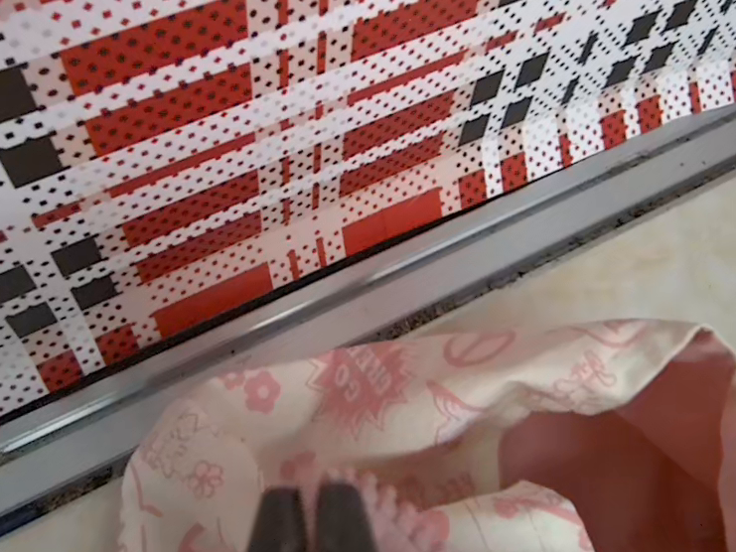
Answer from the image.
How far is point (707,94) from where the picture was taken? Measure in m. 0.477
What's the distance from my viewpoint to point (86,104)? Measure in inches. 9.0
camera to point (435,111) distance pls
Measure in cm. 35.9
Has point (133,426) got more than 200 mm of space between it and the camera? yes
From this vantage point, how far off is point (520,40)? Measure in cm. 34.4
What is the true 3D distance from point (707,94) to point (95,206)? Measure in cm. 41.5
